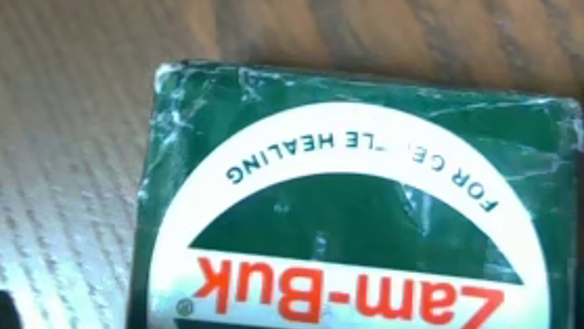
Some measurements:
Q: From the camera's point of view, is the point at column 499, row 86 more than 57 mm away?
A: Yes
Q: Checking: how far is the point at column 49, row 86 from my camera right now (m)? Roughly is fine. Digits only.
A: 0.13
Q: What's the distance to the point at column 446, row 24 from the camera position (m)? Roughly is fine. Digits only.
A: 0.12
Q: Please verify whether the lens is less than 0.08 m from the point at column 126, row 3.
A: No
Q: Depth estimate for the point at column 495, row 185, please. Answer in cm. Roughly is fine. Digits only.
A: 10
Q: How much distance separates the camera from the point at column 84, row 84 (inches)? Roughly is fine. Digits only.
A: 5
